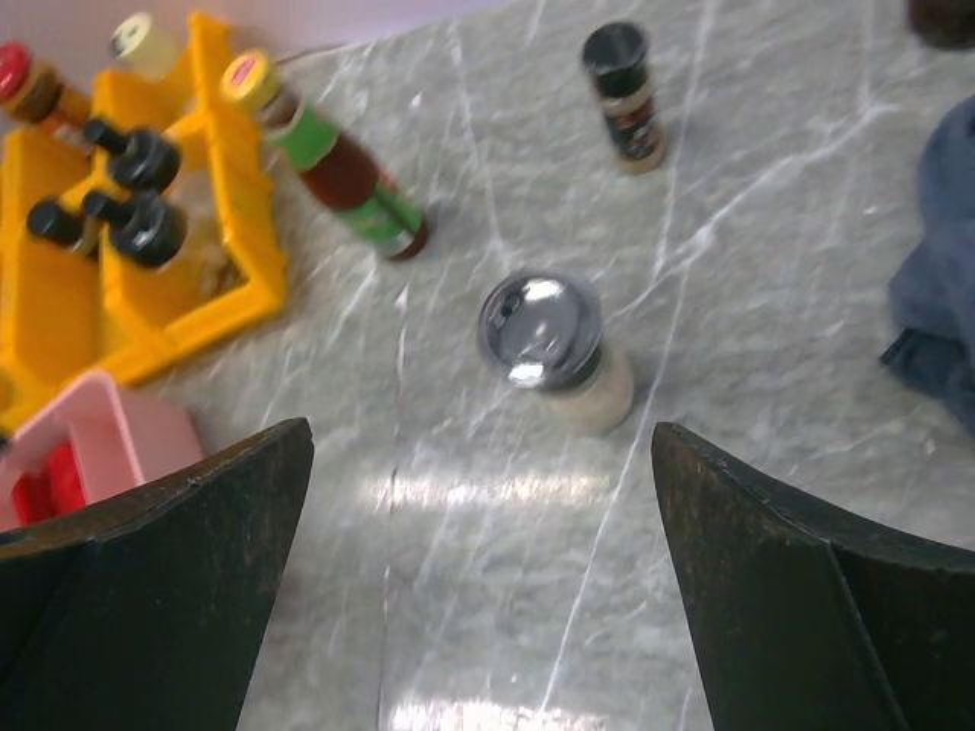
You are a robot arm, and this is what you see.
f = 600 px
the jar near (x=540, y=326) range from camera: 29 centimetres.
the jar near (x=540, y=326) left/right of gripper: Right.
